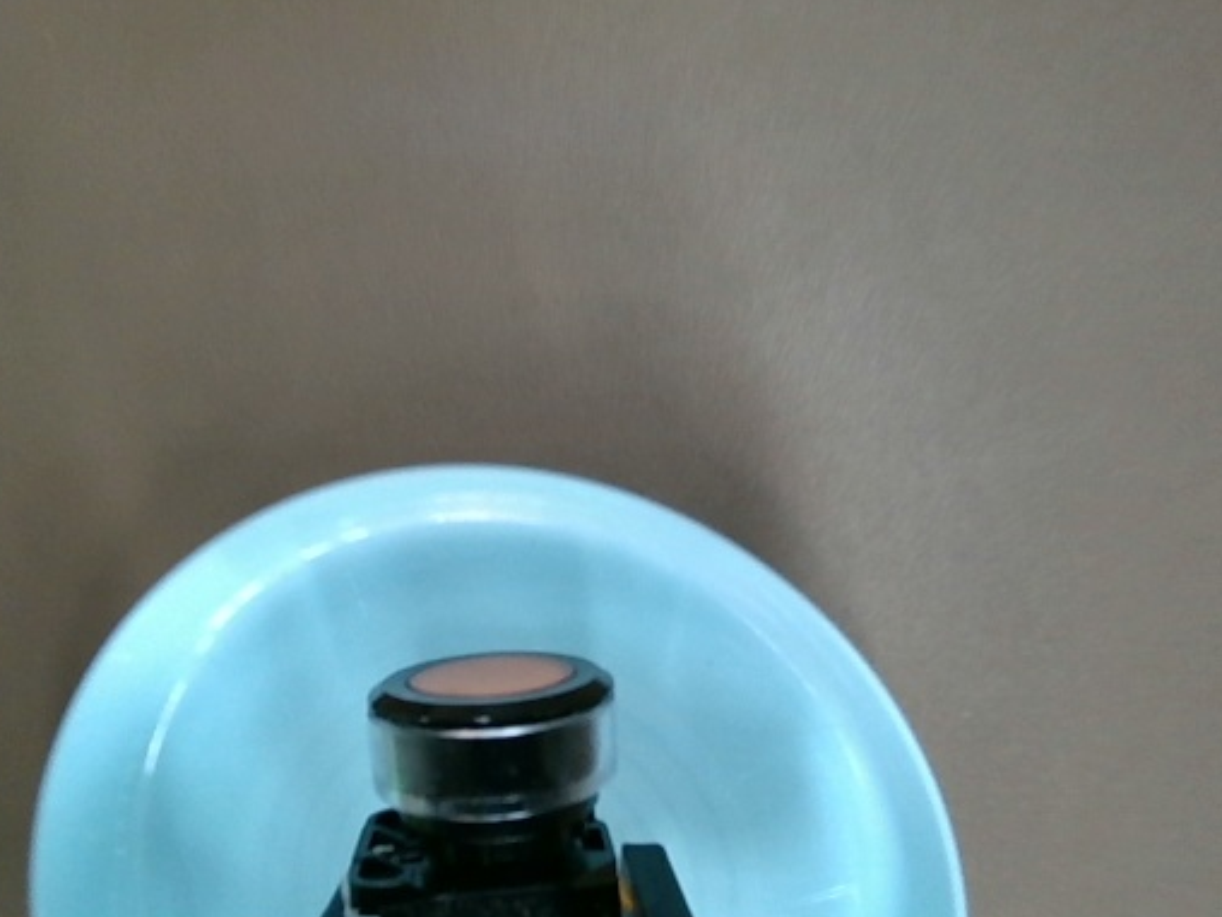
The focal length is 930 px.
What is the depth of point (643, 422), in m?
0.184
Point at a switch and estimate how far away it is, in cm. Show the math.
Location: (487, 807)
Edge pixels: (355, 906), (616, 884)
Size in the image = sqrt((616 - 355)**2 + (906 - 884)**2) = 262 px
Physical size ~ 3.7 cm
Distance from the camera = focal length * physical size / size in the image = 930 * 3.7 / 262 = 13.1 cm
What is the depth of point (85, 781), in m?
0.188
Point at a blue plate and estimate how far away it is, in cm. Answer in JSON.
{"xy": [823, 701], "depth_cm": 17.4}
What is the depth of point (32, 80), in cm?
18.9
